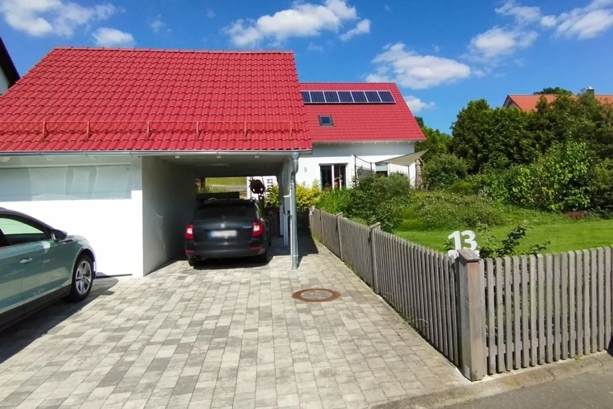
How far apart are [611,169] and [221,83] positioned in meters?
14.8

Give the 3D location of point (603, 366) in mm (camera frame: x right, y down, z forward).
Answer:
(2904, 1577, 4086)

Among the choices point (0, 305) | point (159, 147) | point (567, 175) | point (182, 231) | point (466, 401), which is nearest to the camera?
point (466, 401)

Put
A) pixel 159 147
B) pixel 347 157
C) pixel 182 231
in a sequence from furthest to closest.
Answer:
1. pixel 347 157
2. pixel 182 231
3. pixel 159 147

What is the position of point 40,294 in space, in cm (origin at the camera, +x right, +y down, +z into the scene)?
(-357, 120, 562)

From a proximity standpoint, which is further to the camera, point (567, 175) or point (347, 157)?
point (347, 157)

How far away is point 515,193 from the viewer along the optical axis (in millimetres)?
17703

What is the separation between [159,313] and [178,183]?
6919 millimetres

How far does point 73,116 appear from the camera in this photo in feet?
30.9

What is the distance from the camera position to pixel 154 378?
13.6 feet

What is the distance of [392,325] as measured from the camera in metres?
5.42

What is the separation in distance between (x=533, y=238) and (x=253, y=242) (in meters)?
7.87

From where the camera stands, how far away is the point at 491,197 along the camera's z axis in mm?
18547

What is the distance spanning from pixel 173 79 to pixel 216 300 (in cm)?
729

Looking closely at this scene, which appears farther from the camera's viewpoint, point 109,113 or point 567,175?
point 567,175

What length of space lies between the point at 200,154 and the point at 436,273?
19.3 feet

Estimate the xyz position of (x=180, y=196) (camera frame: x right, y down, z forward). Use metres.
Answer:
(-3.90, -0.25, 12.91)

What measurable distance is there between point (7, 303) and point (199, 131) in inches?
206

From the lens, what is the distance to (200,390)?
3867mm

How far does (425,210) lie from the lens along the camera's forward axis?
1529 cm

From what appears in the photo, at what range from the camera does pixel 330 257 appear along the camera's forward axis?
1084 cm

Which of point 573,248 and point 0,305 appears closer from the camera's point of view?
point 0,305

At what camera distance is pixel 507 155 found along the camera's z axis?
25141 millimetres
